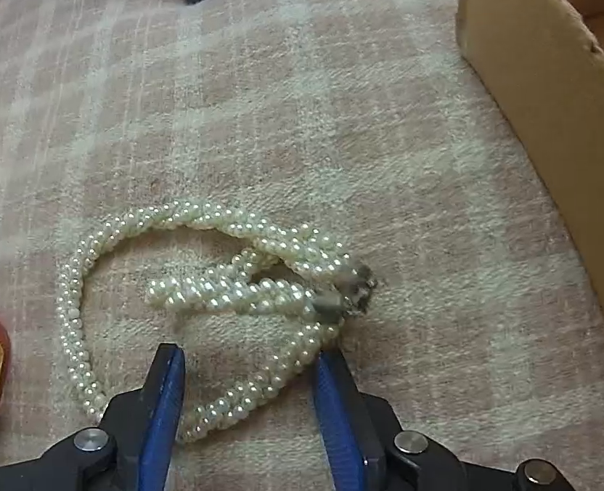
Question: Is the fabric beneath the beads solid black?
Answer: No, the fabric is a pale pinkish and cream plaid.

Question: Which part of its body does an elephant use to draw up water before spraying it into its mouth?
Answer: An elephant uses its trunk to draw up water.

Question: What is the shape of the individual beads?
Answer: Round.

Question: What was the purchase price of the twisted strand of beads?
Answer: Cannot be determined from the photo.

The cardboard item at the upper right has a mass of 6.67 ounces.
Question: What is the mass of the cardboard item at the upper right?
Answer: 6.67 ounces.

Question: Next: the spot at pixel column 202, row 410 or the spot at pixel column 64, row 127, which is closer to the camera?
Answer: The spot at pixel column 202, row 410.

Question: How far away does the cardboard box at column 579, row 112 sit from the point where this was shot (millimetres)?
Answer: 86 millimetres.

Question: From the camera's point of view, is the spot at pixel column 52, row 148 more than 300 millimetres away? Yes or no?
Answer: No.

